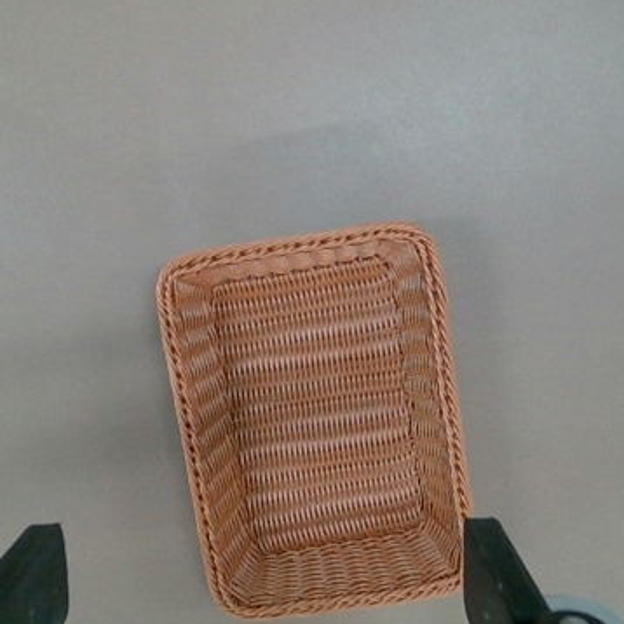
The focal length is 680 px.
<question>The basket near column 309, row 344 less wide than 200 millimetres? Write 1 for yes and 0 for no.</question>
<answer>0</answer>
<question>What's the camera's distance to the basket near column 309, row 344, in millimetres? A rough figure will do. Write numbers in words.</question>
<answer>six hundred thirty-one millimetres</answer>
